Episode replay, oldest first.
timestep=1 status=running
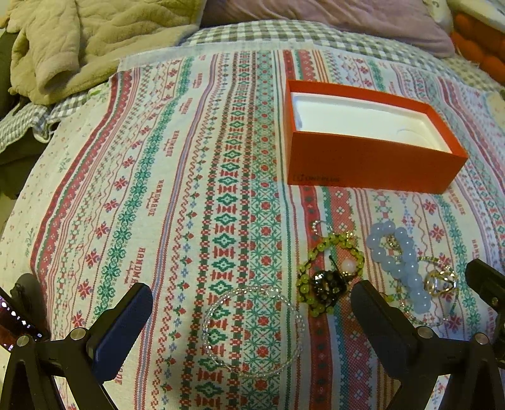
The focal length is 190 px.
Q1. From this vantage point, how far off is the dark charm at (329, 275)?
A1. 15.5 cm

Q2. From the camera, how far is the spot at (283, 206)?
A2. 18.7 cm

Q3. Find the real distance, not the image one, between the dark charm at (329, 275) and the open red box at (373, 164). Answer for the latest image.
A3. 9.8 cm

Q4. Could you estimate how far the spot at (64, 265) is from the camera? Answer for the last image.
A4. 17.6 cm

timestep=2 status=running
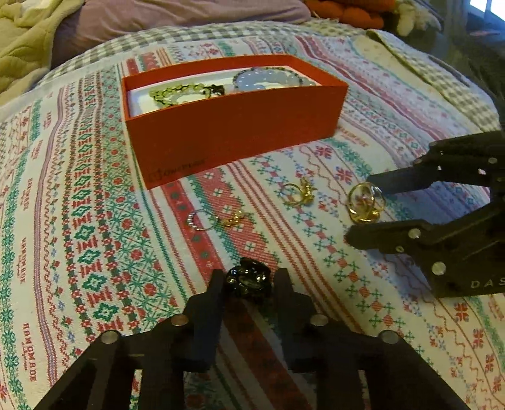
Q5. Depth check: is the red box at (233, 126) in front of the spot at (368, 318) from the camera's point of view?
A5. no

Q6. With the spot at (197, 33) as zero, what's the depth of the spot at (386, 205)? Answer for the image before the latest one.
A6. -22.6 cm

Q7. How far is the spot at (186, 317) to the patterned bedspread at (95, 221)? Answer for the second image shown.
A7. 10.4 cm

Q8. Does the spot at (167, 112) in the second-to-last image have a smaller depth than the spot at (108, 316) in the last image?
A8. no

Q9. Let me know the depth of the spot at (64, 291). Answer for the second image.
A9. 9.9 cm

